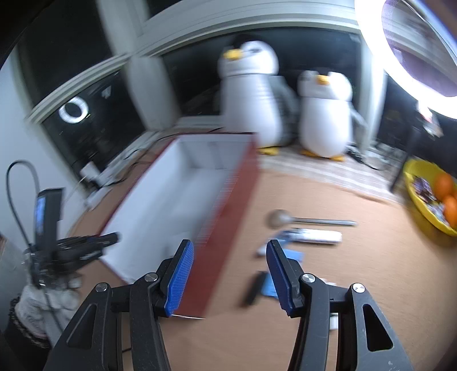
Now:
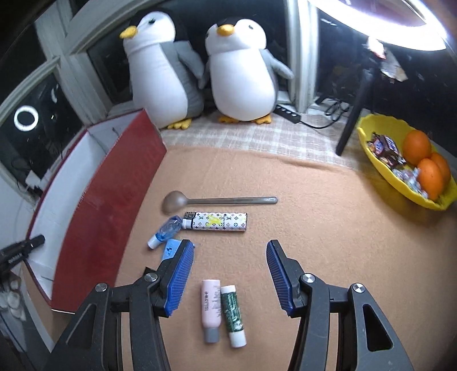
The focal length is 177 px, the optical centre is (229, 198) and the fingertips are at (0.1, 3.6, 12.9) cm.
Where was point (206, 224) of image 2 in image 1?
[309, 238]
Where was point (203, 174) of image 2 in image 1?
[298, 198]
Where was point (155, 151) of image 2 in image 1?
[254, 172]
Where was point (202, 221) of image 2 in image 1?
[305, 235]
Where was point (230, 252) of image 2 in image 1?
[325, 260]
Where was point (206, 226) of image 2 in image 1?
[309, 239]
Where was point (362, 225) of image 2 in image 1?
[405, 245]
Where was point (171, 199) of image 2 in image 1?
[277, 216]
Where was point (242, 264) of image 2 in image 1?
[333, 268]
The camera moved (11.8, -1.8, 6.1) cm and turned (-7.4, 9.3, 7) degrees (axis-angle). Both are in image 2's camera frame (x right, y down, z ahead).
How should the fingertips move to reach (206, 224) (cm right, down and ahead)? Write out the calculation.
Same point in image 1: (309, 238)
Lens distortion: too large to triangulate
Depth by eye ~ 21.8 cm
Right of the camera = (x - centre x) * depth / focal length = (206 - 229) * 21.8 / 177 = -2.8 cm
Down from the camera = (y - centre y) * depth / focal length = (224 - 198) * 21.8 / 177 = 3.2 cm
From the fingertips = (right, down, depth) - fingertips = (-2.8, 3.2, 21.8) - (0.1, 3.6, 12.9) = (-2.9, -0.4, 8.9) cm
Between the fingers? no
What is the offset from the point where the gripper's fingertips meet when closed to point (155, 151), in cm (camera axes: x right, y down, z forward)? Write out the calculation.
Same point in image 1: (254, 172)
Lens distortion: too large to triangulate
Depth by eye ~ 28.6 cm
Right of the camera ~ -13.1 cm
Down from the camera ~ -8.3 cm
From the fingertips = (right, down, depth) - fingertips = (-13.1, -8.3, 28.6) - (0.1, 3.6, 12.9) = (-13.2, -11.9, 15.7) cm
Between the fingers? no
